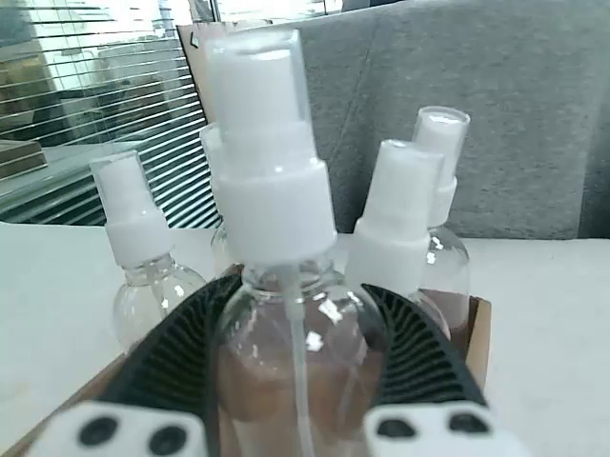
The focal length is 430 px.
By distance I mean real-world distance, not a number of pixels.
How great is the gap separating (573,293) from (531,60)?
0.560 feet

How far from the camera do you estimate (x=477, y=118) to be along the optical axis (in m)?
0.334

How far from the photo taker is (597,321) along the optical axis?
0.913 ft

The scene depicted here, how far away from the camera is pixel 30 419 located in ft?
0.832

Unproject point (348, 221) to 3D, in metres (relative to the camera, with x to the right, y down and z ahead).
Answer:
(0.035, -0.008, 0.443)

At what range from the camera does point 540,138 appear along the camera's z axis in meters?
0.327

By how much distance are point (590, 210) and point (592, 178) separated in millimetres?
30

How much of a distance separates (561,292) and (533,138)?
4.61 inches

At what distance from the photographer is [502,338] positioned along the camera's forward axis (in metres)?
0.274

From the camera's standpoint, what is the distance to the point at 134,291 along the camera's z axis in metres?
0.173

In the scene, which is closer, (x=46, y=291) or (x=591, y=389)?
(x=591, y=389)

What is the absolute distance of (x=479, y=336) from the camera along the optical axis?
0.203 metres

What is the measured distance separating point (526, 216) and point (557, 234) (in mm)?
32

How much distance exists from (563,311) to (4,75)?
3.219ft

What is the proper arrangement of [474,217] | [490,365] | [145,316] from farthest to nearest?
[474,217] > [490,365] > [145,316]

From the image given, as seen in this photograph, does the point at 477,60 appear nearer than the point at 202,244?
Yes

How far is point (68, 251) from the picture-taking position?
479 millimetres

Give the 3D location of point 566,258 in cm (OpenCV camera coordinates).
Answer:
(20.3, 2.4, 34.7)

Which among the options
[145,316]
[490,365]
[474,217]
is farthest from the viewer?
[474,217]

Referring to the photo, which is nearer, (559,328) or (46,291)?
(559,328)

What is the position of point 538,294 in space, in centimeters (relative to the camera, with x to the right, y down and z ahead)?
(16.1, 4.7, 31.1)

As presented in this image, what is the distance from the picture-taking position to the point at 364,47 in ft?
1.133
